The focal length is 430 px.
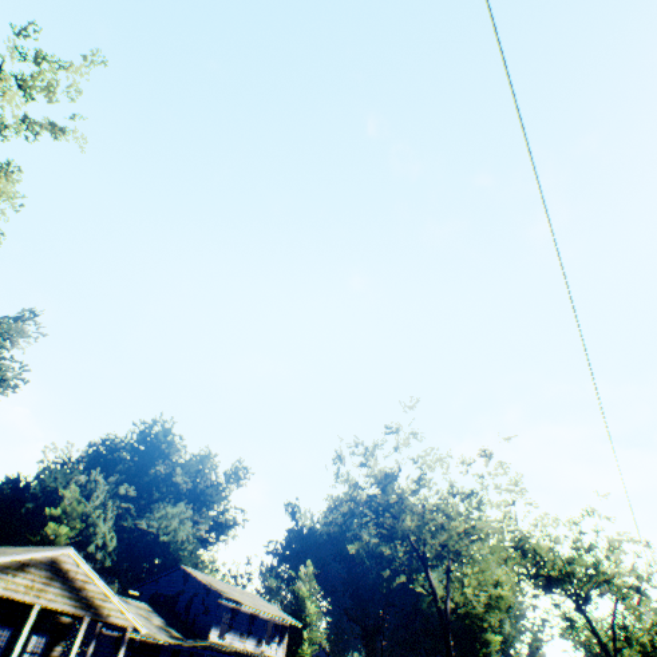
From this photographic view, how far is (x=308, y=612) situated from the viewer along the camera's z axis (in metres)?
63.0

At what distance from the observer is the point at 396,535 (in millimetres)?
33328

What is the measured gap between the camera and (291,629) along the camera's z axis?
200 feet

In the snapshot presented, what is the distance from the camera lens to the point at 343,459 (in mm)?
37987

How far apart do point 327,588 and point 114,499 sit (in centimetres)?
4701

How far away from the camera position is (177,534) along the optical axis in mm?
45786

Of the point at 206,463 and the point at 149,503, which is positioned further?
the point at 206,463

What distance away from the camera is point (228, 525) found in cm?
5444

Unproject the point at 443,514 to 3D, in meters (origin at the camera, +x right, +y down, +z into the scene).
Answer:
(8.40, 13.91, 32.41)

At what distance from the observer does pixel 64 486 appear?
4684 cm

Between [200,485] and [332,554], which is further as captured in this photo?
[332,554]

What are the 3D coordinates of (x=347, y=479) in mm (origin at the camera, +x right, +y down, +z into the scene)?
(1674, 15059, 42413)

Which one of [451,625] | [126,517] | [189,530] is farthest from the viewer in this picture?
[451,625]

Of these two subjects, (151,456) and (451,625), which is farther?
(451,625)

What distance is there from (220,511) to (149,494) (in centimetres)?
1024

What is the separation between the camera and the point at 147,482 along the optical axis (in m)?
52.5

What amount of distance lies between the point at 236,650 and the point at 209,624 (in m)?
3.58

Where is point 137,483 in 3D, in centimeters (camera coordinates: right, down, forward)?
(-2438, 1979, 5228)

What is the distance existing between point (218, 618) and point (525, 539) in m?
40.1

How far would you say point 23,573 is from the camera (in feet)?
55.5

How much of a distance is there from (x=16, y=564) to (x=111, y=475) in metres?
37.4

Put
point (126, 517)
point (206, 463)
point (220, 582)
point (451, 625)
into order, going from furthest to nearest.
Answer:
1. point (451, 625)
2. point (206, 463)
3. point (126, 517)
4. point (220, 582)

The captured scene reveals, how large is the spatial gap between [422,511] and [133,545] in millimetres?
38437
